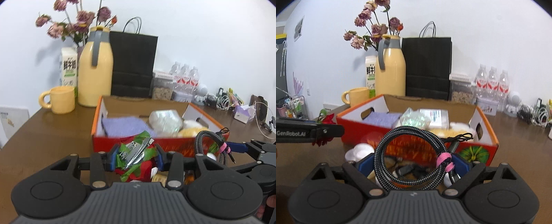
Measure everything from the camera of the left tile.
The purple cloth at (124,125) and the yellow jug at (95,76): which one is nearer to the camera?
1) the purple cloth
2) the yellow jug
1)
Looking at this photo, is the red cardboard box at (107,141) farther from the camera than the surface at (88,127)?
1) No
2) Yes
1)
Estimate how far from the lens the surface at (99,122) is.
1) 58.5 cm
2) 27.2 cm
2)
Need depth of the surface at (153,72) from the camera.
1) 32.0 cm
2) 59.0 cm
2)
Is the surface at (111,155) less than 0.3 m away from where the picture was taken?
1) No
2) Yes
2)
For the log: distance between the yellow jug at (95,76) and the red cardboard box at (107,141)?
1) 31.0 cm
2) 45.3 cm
1)
